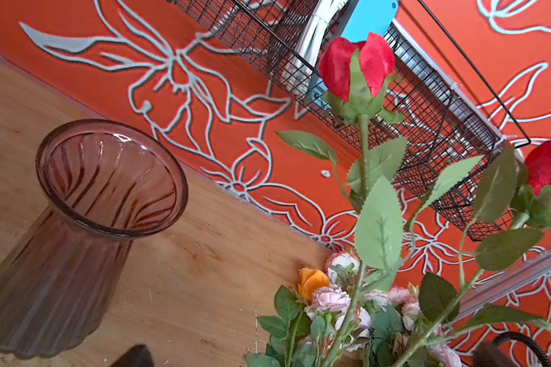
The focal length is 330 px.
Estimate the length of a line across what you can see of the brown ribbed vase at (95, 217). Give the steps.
Real size: about 22.0 cm
Edge pixels: (41, 356), (131, 127)
Size in pixels = sqrt((131 - 41)^2 + (356 - 127)^2) = 246 px
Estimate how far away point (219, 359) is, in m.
0.421
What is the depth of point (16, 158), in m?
0.401
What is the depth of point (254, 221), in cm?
62.4
